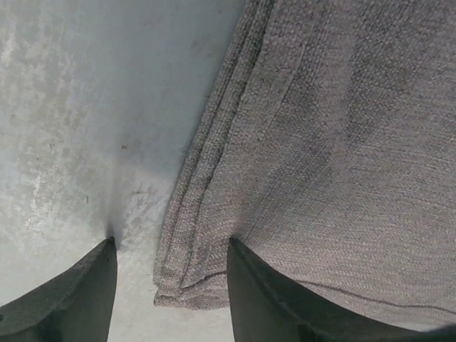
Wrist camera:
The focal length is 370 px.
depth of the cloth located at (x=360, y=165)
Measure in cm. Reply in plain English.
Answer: The depth is 12.1 cm.
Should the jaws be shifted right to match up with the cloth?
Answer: yes
